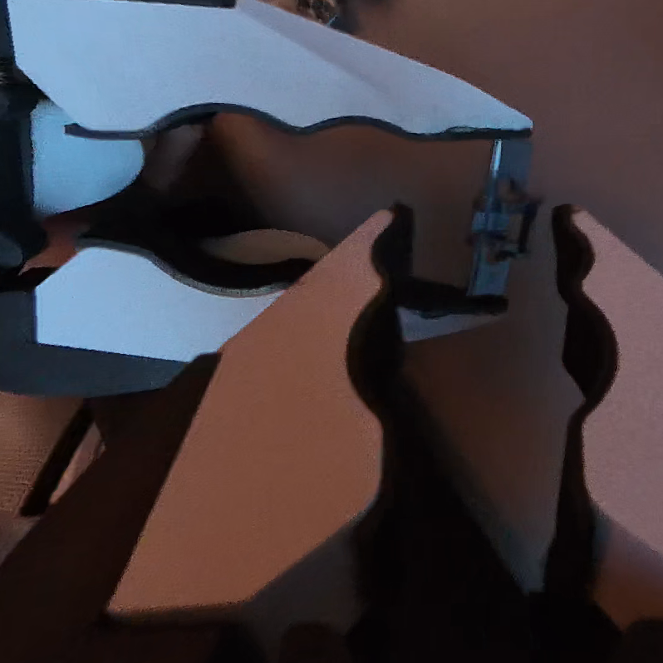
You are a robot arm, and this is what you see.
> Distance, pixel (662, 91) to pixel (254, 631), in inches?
Looks like 6.2in.
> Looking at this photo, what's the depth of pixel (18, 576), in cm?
It's about 7.8cm away.
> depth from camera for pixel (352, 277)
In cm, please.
It's about 11.1cm away.
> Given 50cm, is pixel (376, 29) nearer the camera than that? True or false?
True
